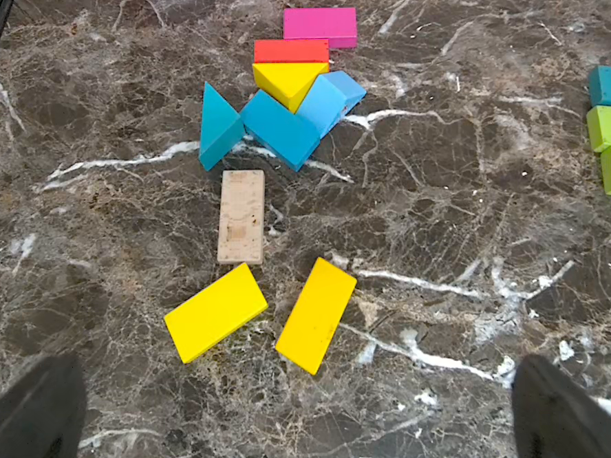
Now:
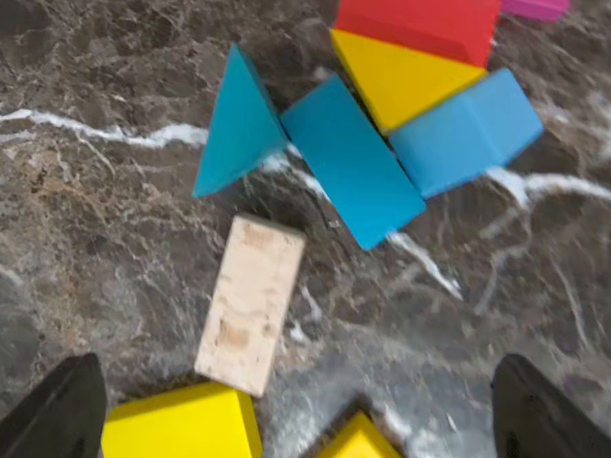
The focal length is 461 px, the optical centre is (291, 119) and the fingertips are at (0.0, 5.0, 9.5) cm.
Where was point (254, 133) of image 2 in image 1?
[228, 119]
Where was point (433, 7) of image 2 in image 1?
[299, 49]
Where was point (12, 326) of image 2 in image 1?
[87, 295]
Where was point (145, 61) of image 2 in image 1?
[151, 117]
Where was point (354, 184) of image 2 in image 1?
[282, 135]
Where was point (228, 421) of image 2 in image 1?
[244, 280]
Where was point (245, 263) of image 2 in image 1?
[234, 192]
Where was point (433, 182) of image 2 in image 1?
[322, 126]
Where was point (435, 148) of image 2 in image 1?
[317, 106]
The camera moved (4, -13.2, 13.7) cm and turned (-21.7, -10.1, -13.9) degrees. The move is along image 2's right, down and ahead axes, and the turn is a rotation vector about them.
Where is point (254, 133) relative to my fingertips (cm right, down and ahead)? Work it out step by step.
Same point in image 1: (228, 119)
Lens distortion: small
Without the rotation = (228, 119) rotated by (21.7, 10.1, 13.9) degrees = (333, -69)
Parallax in y = -69 − 133 = -202 px
Pixels from centre = -69 − 119 = -188 px
Depth = (focal length × move down − pixels from centre × move ahead) / parallax = (461 × (-13.2) − (-188) × 13.7) / (-202) = (-6085.2 − (-2575.6)) / (-202) = -3509.6 / (-202) = 17.4 cm
Right of the camera = (x − centre x) × depth / focal length = (254 − 291) × 17.4 / 461 = -1.4 cm
Down from the camera = (y − centre y) × depth / focal length = (133 − 119) × 17.4 / 461 = 0.5 cm
Offset = (right, down, depth) − fingertips = (-1.4, 0.5, 17.4) − (0.0, 5.0, 9.5) = (-1.4, -4.5, 7.9) cm
Is that point where the fingertips would close? no
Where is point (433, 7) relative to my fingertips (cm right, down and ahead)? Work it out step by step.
Same point in image 1: (299, 49)
Lens distortion: small
Without the rotation = (299, 49) rotated by (21.7, 10.1, 13.9) degrees = (432, -138)
Parallax in y = -138 − 7 = -145 px
Pixels from centre = -138 − 119 = -257 px
Depth = (focal length × move down − pixels from centre × move ahead) / parallax = (461 × (-13.2) − (-257) × 13.7) / (-145) = (-6085.2 − (-3520.9)) / (-145) = -2564.3 / (-145) = 17.7 cm
Right of the camera ≈ 5.5 cm
Down from the camera ≈ -4.0 cm
Offset = (right, down, depth) − fingertips = (5.5, -4.0, 17.7) − (0.0, 5.0, 9.5) = (5.5, -9.0, 8.2) cm
Is that point where the fingertips would close? no
